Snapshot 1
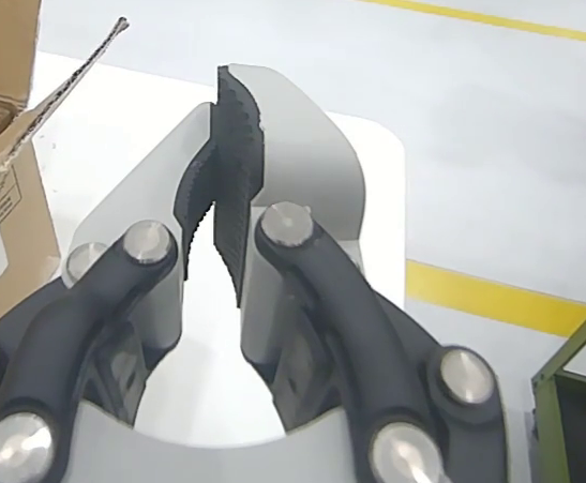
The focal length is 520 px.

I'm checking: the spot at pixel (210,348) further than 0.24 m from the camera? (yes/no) yes
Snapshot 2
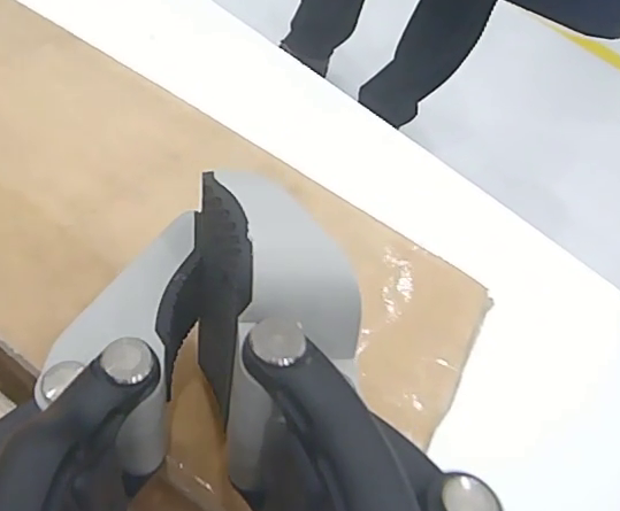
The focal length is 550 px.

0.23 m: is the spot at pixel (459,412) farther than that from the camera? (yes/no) yes
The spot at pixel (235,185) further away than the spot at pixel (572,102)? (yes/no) no
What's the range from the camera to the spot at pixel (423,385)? ~0.17 m
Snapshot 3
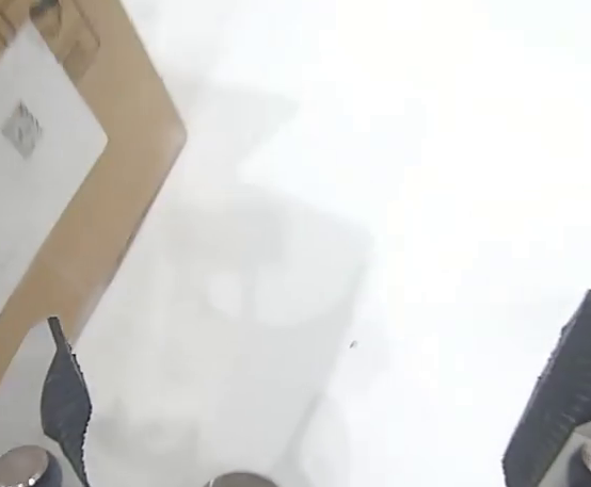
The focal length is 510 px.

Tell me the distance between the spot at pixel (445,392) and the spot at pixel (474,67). ~0.21 m
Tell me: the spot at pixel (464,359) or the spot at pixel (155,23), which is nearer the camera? the spot at pixel (464,359)
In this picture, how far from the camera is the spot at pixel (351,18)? ~0.37 m
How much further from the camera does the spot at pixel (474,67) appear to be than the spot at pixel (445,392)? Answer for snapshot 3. ~0.08 m
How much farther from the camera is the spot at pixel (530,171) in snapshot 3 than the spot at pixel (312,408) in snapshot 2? 0.23 m
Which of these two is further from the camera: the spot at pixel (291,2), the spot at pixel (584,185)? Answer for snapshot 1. the spot at pixel (291,2)
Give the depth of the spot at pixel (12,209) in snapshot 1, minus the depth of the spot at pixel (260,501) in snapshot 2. 0.22 m
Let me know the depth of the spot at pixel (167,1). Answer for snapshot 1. ~1.84 m
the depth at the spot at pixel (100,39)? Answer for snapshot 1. ~1.63 m
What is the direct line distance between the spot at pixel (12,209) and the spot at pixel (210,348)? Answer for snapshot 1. ~0.17 m
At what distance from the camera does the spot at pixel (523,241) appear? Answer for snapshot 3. ~0.29 m
